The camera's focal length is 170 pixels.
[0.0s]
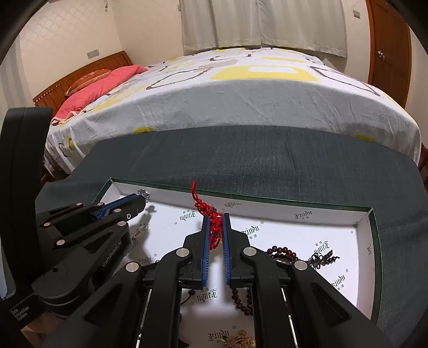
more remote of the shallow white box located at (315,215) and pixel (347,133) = Pixel (347,133).
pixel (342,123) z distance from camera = 26.0 centimetres.
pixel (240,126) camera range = 32.4 centimetres.
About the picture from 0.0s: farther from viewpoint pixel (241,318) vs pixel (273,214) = Pixel (273,214).
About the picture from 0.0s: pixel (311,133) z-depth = 27.6 centimetres.
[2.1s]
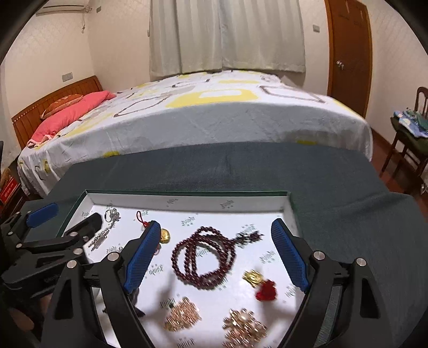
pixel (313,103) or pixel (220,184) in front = Pixel (220,184).
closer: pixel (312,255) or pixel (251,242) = Pixel (312,255).
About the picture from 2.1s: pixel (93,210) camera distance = 23.3 centimetres.
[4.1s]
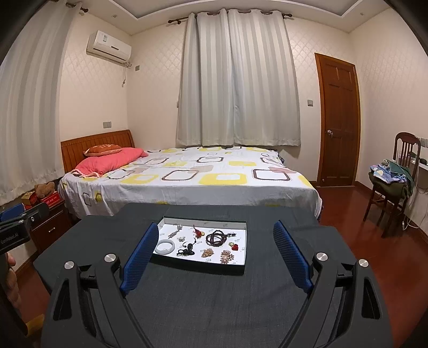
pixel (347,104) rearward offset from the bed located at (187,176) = 68.8 centimetres.
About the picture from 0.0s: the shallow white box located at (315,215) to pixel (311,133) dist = 20.7 centimetres.
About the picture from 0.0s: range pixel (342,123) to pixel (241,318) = 38.2 centimetres.
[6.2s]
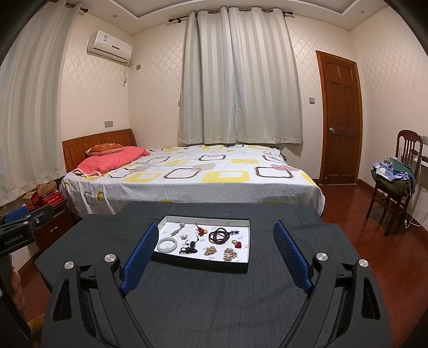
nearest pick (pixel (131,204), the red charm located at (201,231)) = The red charm located at (201,231).
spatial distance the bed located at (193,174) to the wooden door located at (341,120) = 227.2 centimetres.
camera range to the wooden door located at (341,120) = 177.1 centimetres.
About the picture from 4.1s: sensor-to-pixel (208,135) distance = 209.5 centimetres.
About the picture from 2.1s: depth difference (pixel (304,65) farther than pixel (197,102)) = 85.3 centimetres.
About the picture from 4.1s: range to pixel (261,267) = 39.5 centimetres.
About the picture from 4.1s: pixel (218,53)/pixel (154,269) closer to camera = Pixel (154,269).
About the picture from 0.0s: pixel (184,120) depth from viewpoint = 36.8 centimetres.
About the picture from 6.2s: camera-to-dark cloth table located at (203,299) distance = 30.2 centimetres.
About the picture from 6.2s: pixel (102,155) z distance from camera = 135.0 centimetres.
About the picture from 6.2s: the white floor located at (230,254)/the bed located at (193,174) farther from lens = The bed.
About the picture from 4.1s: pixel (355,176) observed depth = 201.6 centimetres.
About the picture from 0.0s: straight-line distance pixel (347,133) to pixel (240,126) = 24.9 centimetres.
